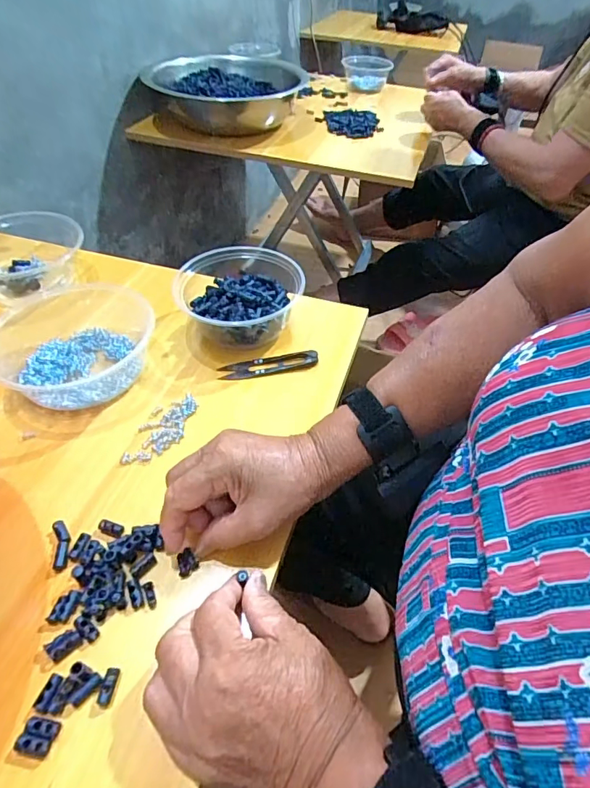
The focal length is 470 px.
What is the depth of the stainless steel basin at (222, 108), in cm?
100.8
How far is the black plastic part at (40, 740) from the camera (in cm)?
26.8
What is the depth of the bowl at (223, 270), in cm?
51.5
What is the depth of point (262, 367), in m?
0.485
